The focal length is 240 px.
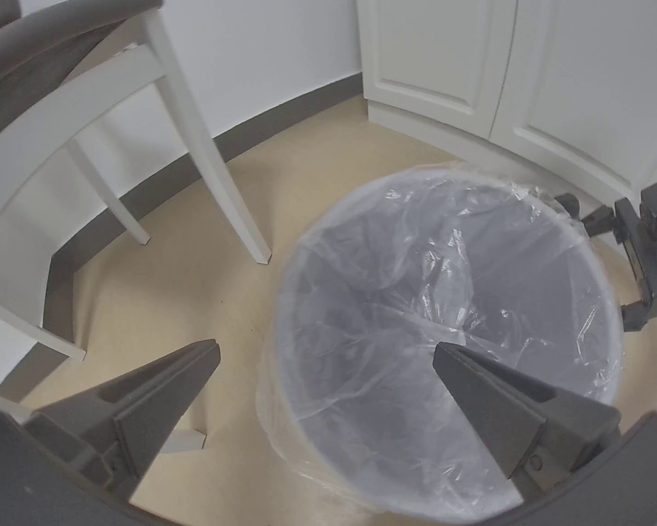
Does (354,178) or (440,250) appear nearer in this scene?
(440,250)

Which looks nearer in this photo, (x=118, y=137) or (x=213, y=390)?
(x=213, y=390)

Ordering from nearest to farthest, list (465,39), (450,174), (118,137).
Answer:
(450,174)
(465,39)
(118,137)

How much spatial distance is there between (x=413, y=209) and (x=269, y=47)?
2.305 ft

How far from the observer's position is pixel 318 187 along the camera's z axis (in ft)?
1.80

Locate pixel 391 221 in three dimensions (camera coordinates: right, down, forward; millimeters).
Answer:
(55, -36, 201)

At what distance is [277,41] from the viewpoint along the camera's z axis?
1.657 ft

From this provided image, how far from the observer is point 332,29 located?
0.57 m

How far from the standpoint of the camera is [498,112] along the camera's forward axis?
1.227 feet

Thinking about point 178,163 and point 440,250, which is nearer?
point 440,250

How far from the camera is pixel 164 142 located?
0.51 meters

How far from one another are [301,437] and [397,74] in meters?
0.72

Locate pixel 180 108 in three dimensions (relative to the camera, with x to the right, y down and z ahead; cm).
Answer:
(-16.0, -16.2, 19.2)

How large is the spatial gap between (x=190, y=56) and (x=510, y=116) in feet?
2.54

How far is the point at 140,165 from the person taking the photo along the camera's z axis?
50.1cm

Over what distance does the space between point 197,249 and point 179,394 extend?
1.644ft

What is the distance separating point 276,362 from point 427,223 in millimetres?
170

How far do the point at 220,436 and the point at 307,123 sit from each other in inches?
34.86

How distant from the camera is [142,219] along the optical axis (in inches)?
22.99

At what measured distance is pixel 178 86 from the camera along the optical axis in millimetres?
176

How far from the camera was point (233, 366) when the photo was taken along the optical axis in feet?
1.16

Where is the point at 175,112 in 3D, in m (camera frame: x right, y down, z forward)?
(-0.168, -0.159, 0.194)

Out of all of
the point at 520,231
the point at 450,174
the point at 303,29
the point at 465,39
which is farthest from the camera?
the point at 303,29
